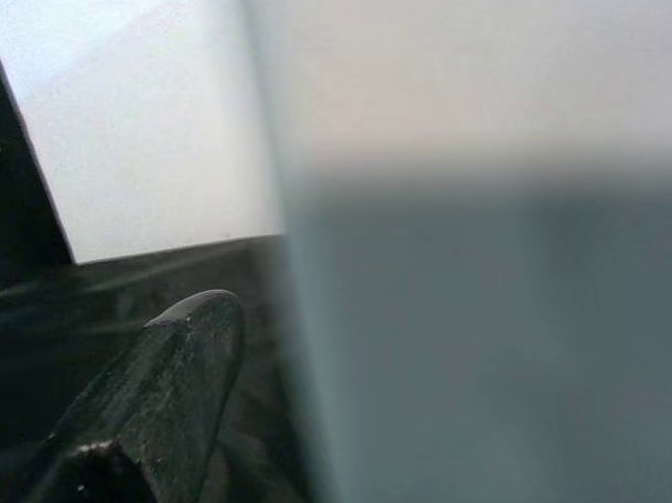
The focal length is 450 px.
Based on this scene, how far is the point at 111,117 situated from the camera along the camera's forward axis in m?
0.489

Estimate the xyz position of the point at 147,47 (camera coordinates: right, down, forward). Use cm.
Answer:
(-19.3, -20.9, 46.4)

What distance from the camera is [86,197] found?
52.0 centimetres

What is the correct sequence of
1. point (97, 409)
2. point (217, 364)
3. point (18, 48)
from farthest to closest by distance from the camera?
point (18, 48)
point (217, 364)
point (97, 409)

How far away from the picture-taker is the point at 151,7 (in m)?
0.448

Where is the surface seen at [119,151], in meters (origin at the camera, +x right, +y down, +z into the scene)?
(-0.240, -0.111, 0.503)

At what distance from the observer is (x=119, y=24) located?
0.453 metres

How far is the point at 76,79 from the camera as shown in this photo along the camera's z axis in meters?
0.471

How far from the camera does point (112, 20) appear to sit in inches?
17.76

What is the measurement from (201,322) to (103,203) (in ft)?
1.680

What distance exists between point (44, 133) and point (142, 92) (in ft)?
0.383

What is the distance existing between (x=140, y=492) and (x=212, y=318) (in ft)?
0.100

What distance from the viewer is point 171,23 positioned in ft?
1.494

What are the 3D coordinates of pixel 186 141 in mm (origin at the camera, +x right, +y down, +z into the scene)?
(-166, -122, 504)

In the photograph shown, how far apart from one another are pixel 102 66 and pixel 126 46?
0.033 m

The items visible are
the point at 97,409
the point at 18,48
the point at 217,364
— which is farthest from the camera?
the point at 18,48

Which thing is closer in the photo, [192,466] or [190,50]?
[192,466]

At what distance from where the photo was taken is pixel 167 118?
0.493 meters

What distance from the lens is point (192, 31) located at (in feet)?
1.508

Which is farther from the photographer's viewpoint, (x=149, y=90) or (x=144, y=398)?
(x=149, y=90)

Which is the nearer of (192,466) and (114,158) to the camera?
(192,466)

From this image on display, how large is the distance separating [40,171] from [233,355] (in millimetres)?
529

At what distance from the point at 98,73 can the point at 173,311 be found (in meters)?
0.487
